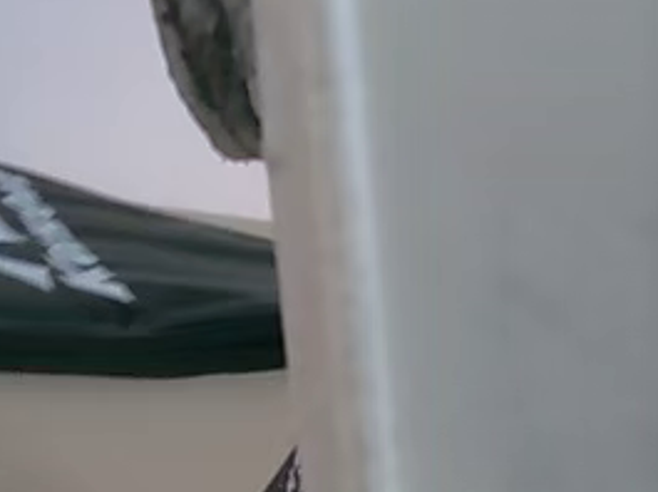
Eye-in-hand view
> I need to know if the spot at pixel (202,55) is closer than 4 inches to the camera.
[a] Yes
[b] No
a
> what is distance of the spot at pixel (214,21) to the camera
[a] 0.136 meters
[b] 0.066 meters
b
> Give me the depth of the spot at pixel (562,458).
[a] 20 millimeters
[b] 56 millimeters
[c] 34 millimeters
b
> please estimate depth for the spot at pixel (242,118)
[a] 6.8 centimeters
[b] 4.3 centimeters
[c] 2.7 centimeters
a
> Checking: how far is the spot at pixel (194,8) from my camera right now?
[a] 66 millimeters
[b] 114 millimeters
a
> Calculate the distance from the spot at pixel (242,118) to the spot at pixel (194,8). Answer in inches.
0.3 inches.
